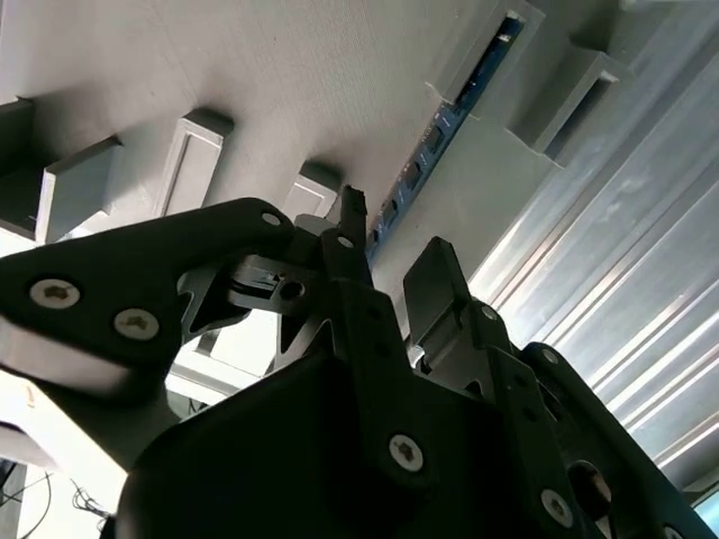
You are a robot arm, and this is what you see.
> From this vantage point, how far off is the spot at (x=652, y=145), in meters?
0.178 meters
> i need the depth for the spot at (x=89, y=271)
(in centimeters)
7.4 centimeters
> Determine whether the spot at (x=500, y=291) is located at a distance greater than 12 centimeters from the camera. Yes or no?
yes
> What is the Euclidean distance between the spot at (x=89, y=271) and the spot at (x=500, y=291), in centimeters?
18.3 centimeters
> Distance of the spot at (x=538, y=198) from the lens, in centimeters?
19.0 centimeters
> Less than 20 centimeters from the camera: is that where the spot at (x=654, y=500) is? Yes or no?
yes
